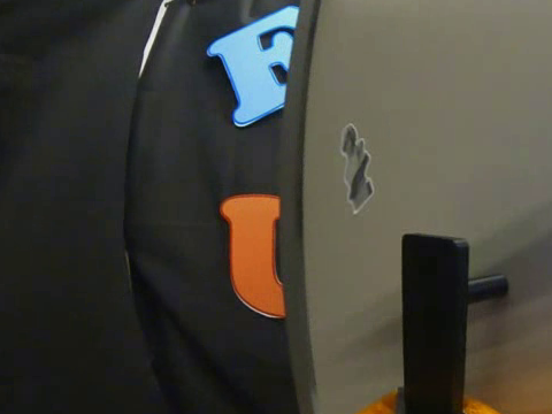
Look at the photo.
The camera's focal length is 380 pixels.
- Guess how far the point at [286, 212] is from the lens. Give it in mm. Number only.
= 311
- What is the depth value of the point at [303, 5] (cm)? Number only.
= 31.9
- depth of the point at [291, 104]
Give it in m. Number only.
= 0.311
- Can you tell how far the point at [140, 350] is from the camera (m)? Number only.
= 0.803
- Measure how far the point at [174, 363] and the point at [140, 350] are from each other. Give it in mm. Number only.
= 119
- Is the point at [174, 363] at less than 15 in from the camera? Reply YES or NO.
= NO
